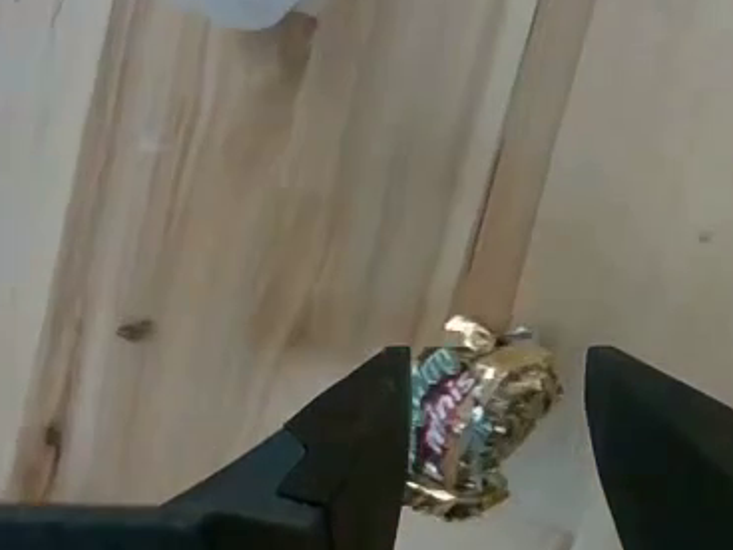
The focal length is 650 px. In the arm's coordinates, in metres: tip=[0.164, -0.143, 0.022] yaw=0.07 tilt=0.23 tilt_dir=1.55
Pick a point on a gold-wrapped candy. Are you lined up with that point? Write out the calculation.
Gold-wrapped candy: pixel (475, 423)
Where the gripper would land: (495, 343)
Error right in the picture ~ -0.005 m
Error up in the picture ~ -0.015 m
Picture right, in the arm's axes = (cos(yaw), sin(yaw)) = (cos(0.07), sin(0.07)) = (0.998, 0.070)
Picture up, in the arm's axes = (-sin(yaw), cos(yaw)) = (-0.070, 0.998)
Move = error right * picture right + error up * picture up = -0.005 * (0.998, 0.070) + (-0.015) * (-0.070, 0.998) = (-0.004, -0.015) m
Goal = tip + move = (0.164, -0.143) + (-0.004, -0.015) = (0.160, -0.158) m
Length of the move = sqrt((-0.004)**2 + (-0.015)**2) = 0.016 m
Lined up (within 0.02 m)? 0.016 < 0.02, so yes
